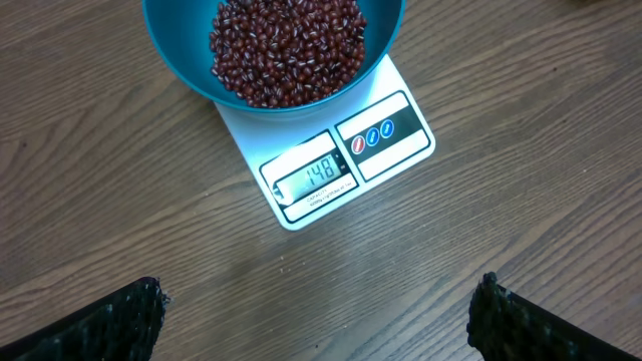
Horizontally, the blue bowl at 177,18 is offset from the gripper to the left.
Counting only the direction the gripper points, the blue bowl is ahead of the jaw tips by 19 cm.
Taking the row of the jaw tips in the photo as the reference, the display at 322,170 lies above it.
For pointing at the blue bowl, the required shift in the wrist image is up.
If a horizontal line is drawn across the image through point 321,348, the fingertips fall above it.
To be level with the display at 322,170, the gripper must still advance 18 cm.
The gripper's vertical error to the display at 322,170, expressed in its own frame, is 4 cm down.
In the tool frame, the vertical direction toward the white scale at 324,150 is down.
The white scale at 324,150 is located 19 cm from the end effector's fingertips.
